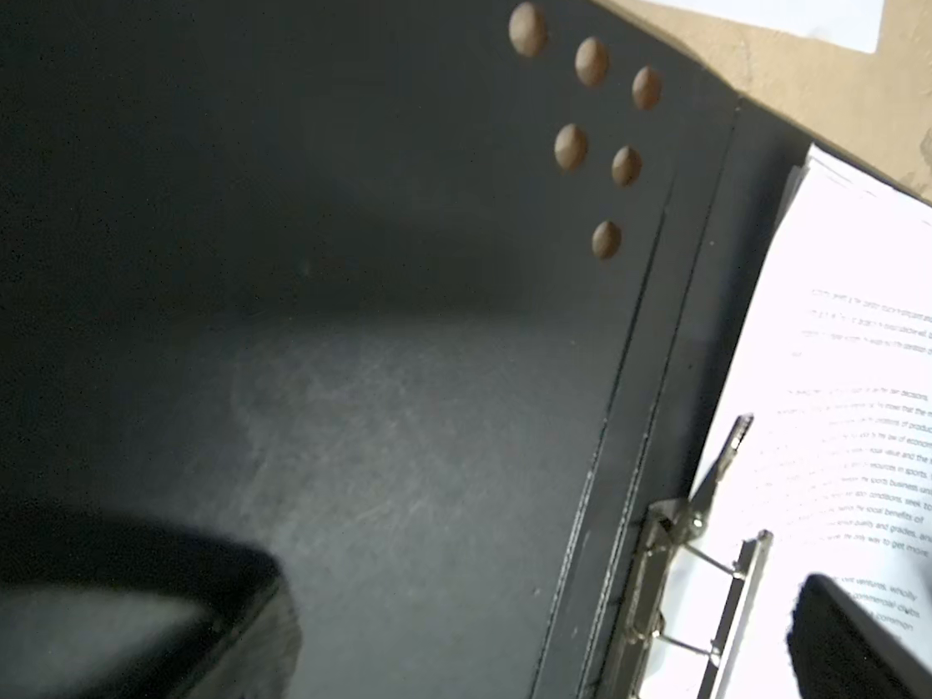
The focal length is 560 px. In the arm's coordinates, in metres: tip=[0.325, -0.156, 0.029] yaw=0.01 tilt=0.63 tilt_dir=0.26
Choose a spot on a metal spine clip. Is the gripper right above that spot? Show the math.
Metal spine clip: pixel (675, 520)
Going straight down, the gripper lands at: (481, 535)
Offset right in the picture ≈ 0.059 m
Offset up in the picture ≈ -0.025 m, after correcting for the viewing angle (in raw pixels, the point is above the landing spot)
Picture right, in the arm's axes = (cos(yaw), sin(yaw)) = (cos(0.01), sin(0.01)) = (1.000, 0.010)
Picture up, in the arm's axes = (-sin(yaw), cos(yaw)) = (-0.010, 1.000)
Move = offset right × picture right + offset up × picture up = 0.059 × (1.000, 0.010) + (-0.025) × (-0.010, 1.000) = (0.059, -0.024) m
Target = tip + move = (0.325, -0.156) + (0.059, -0.024) = (0.384, -0.180) m
Distance to move = √(0.059² + (-0.024)²) = 0.064 m
Lined up (within 0.02 m)? 0.064 ≥ 0.02, so no
